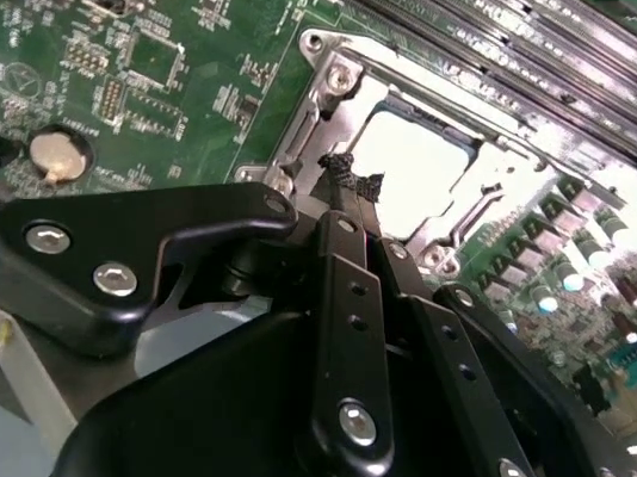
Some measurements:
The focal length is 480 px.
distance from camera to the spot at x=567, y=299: 8.5 inches
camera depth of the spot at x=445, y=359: 3.3 inches
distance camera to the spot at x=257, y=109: 6.5 inches
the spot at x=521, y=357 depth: 4.1 inches
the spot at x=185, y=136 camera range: 6.7 inches
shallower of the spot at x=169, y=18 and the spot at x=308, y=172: The spot at x=169, y=18
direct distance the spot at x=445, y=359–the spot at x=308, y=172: 4.0 inches
